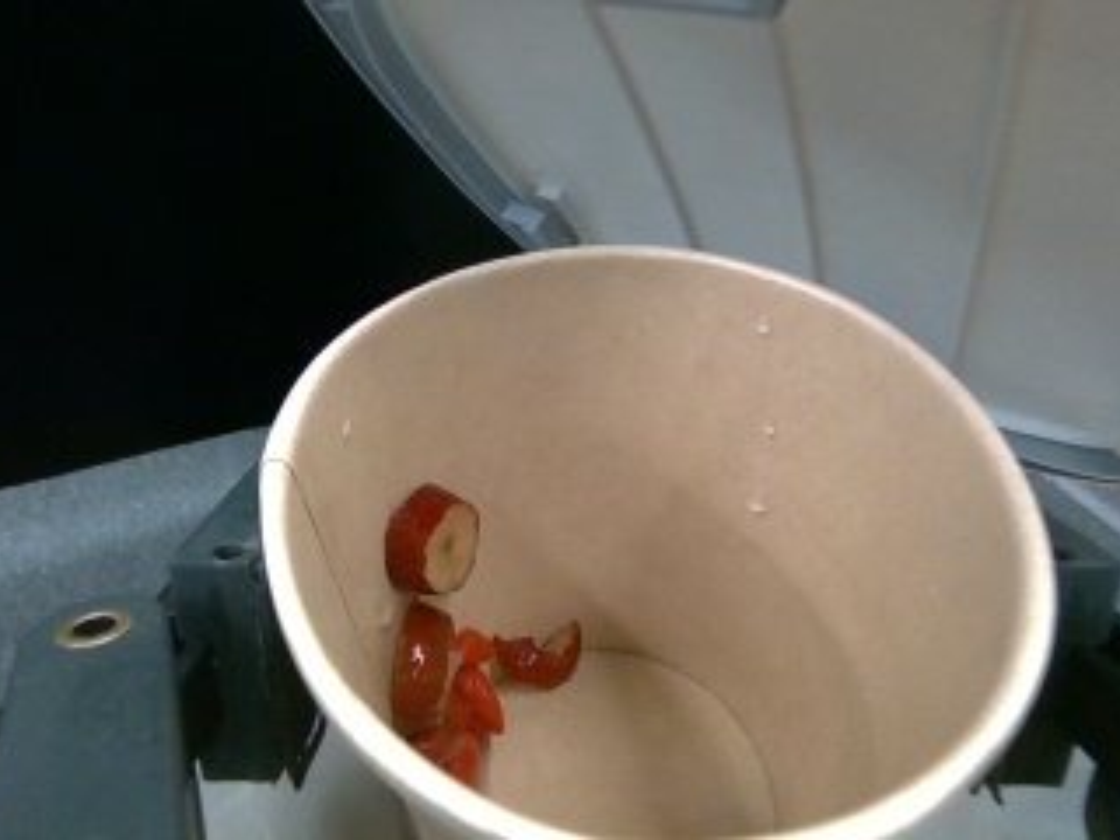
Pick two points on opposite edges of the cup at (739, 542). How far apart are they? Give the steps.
Actual span: about 7.1 cm
Edge pixels: (264, 542), (1044, 542)
Span in pixels = 1044 - 264 = 780 px
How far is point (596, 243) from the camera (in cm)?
21.9
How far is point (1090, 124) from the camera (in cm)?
10.2
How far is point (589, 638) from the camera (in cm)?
16.1
